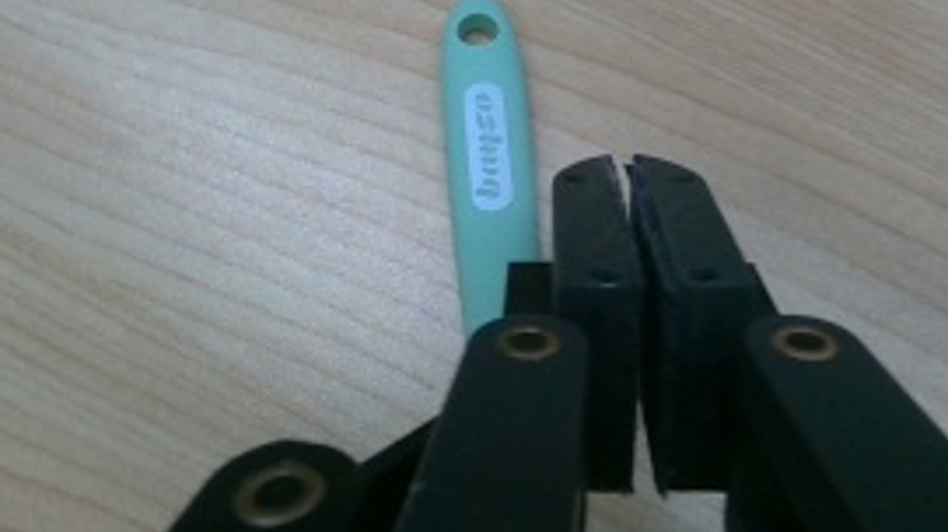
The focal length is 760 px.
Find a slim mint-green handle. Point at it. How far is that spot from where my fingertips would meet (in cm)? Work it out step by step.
Where the fingertips would meet: at (618, 215), depth ~ 11.2 cm
Slim mint-green handle: at (484, 92), depth ~ 13.5 cm
Ahead = object depth - fingertip depth = 13.5 - 11.2 = 2.3 cm
Right of the fingertips ~ -2.2 cm
Down from the fingertips ~ -2.0 cm
Total distance = sqrt(ahead**2 + right**2 + down**2) = sqrt(2.3**2 + (-2.2)**2 + (-2.0)**2) = 3.8 cm
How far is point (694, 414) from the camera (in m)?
0.078
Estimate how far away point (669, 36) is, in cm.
14.8
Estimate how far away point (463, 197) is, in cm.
12.8
